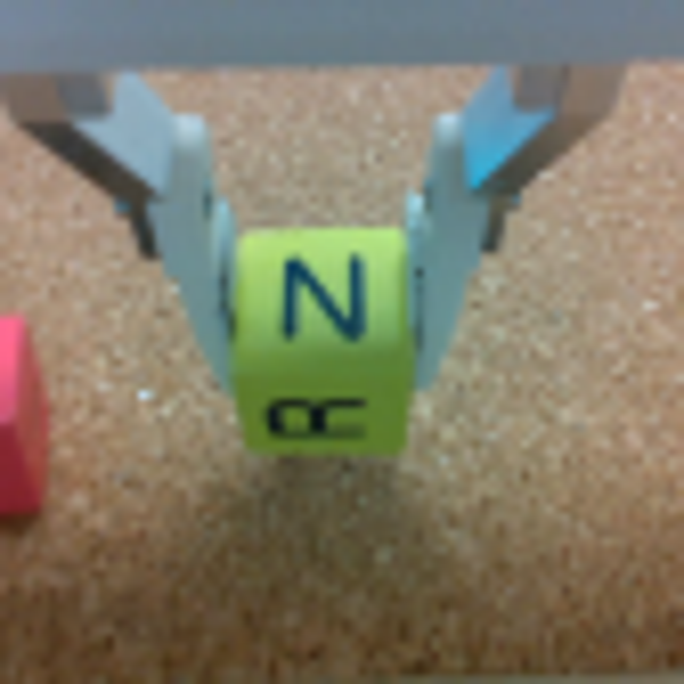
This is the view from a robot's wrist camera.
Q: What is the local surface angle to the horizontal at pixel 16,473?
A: 87°.
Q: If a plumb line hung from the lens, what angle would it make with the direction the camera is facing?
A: 45°.
